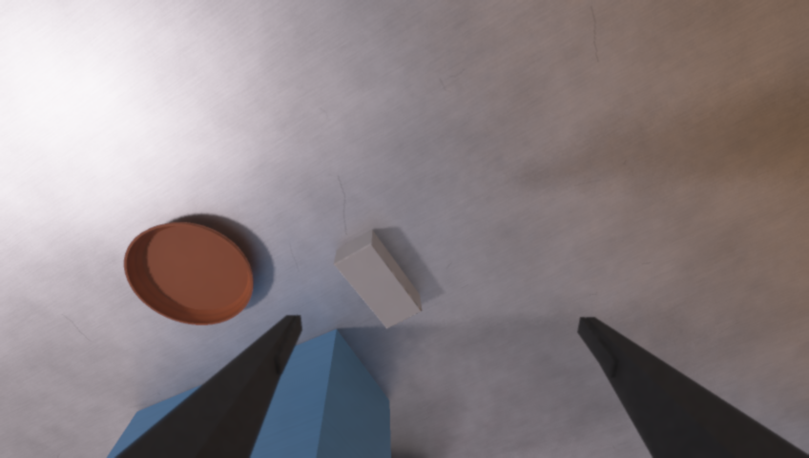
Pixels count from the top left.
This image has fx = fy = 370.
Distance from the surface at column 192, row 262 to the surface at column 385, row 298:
4.9 in
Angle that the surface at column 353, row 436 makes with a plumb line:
0°
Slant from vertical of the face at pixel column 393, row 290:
90°
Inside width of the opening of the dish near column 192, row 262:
2.8 in
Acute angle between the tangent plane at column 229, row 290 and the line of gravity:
90°
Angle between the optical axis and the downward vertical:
27°
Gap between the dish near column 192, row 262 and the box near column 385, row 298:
2.1 in
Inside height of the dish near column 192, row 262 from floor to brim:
0.3 in
